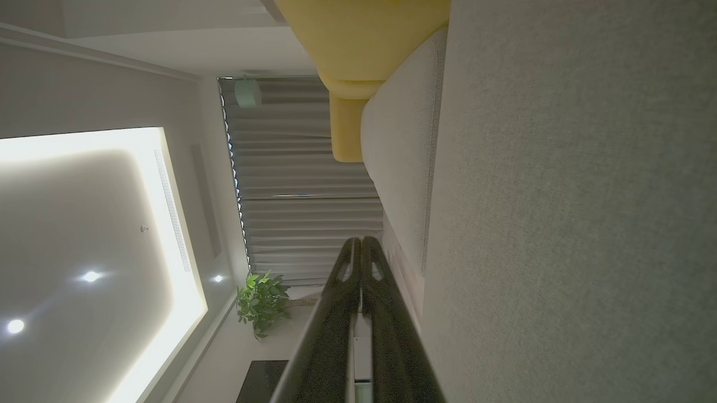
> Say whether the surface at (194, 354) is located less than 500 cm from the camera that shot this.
yes
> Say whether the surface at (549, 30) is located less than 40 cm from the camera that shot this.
yes
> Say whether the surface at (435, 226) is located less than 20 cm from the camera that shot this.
no
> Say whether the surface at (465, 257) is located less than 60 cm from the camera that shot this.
yes
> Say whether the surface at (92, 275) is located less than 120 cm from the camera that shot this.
no
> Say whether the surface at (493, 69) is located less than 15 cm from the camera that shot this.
no
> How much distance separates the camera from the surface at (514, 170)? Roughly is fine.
around 20 cm
